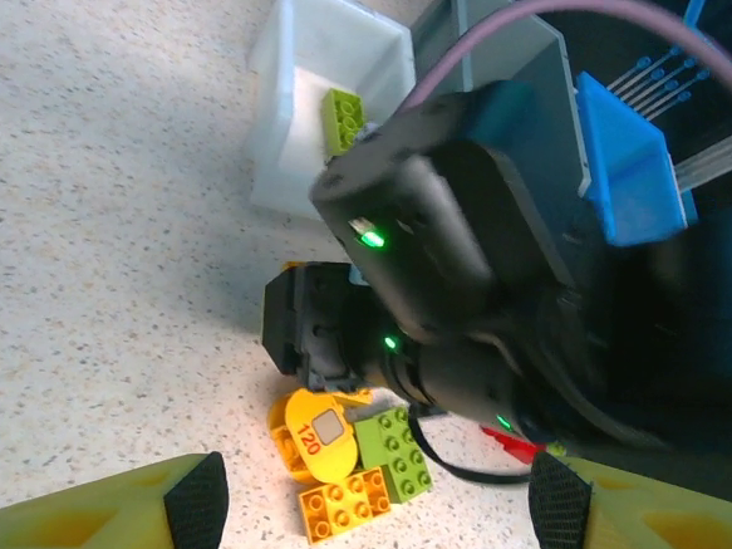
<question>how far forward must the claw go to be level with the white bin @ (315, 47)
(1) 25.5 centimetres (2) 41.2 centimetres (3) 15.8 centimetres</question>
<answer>2</answer>
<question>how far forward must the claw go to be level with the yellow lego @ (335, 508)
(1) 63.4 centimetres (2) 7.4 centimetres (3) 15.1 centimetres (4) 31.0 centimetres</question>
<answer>3</answer>
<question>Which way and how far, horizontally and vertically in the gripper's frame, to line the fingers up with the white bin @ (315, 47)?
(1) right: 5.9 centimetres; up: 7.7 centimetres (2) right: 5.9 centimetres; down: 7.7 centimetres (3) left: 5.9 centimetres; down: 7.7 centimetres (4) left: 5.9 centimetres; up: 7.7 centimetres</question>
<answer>4</answer>
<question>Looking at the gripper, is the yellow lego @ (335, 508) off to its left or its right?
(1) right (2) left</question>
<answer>2</answer>
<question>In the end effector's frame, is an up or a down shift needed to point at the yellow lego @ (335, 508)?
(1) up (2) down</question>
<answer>2</answer>
